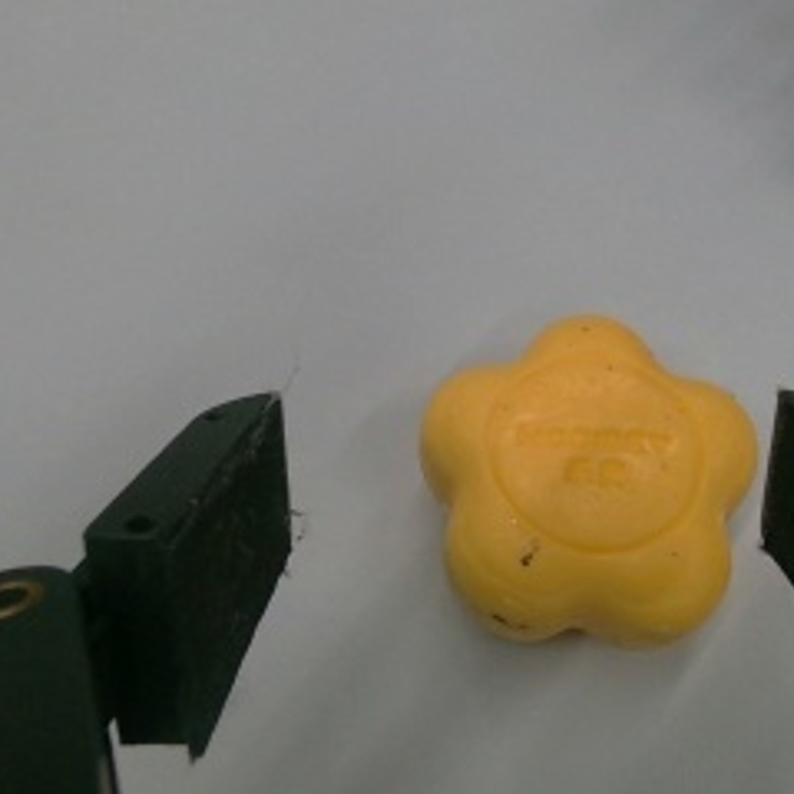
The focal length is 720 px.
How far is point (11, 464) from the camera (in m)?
0.17
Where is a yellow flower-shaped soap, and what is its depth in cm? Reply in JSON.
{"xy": [587, 451], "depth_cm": 12.8}
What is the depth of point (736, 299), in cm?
18.4
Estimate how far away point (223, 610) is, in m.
0.08
